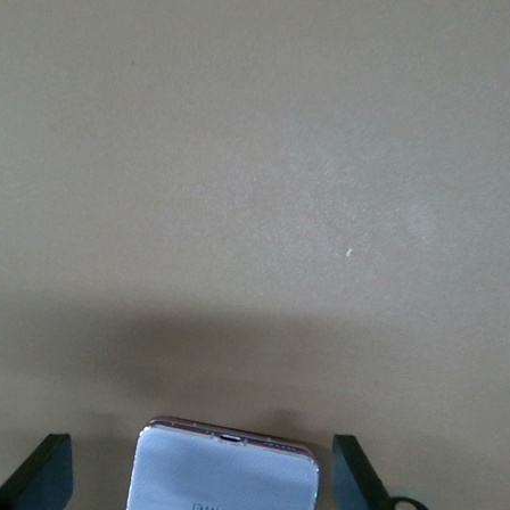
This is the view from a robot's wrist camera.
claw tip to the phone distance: 2 centimeters
